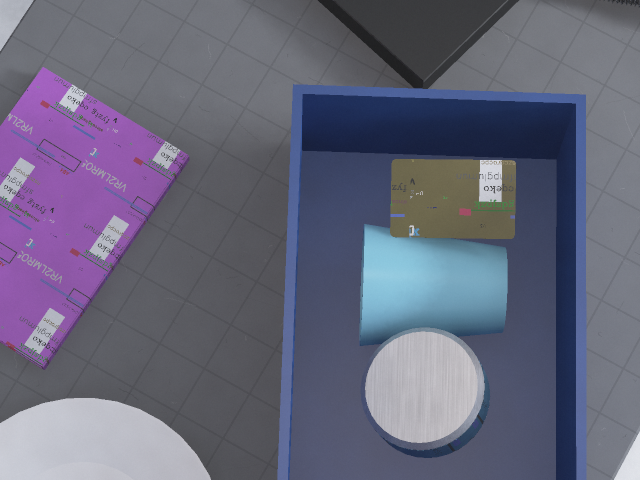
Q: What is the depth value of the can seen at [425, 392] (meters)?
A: 1.48 meters
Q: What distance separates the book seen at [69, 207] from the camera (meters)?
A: 1.58 meters
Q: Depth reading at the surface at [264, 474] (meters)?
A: 1.54 meters
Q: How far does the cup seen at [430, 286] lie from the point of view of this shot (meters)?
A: 1.50 meters
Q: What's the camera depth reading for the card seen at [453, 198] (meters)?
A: 1.50 meters
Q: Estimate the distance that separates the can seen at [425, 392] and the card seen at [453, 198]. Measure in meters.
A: 0.14 meters
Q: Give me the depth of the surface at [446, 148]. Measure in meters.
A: 1.59 meters
